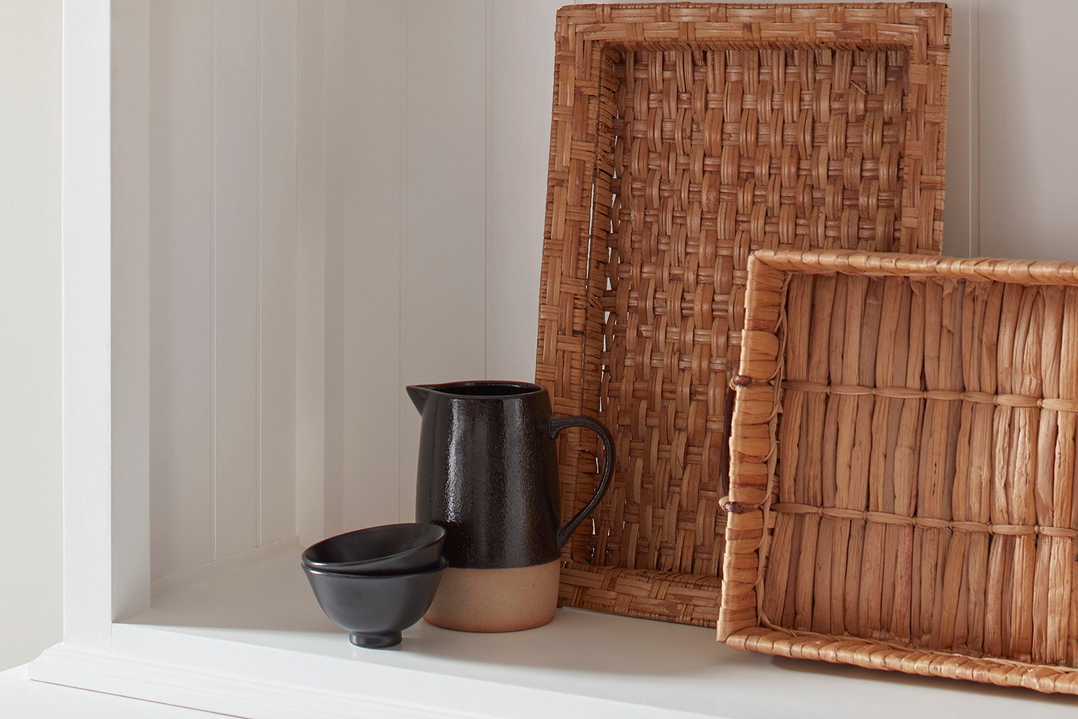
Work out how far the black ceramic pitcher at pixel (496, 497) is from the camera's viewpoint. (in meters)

1.579 meters

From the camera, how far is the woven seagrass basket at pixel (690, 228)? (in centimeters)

166.1 centimeters

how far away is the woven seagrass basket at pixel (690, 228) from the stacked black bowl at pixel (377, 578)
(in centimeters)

42.8 centimeters

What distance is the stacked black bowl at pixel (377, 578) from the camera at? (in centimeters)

150.7 centimeters

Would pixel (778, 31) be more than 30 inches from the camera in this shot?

Yes

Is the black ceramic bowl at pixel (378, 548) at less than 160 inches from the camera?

Yes

